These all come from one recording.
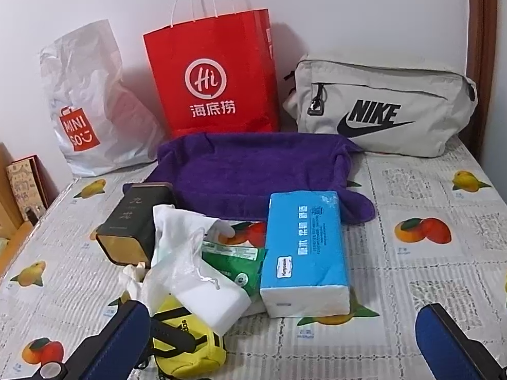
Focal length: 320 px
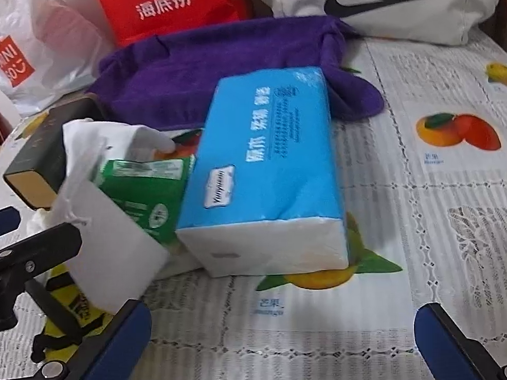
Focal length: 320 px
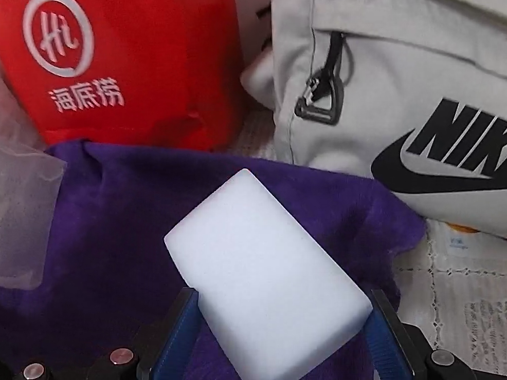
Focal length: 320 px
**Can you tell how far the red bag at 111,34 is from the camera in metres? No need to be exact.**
0.18

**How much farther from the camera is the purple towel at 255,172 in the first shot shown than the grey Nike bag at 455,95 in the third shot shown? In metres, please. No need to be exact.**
0.39

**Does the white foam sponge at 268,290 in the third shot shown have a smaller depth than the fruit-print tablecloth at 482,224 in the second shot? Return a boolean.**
true

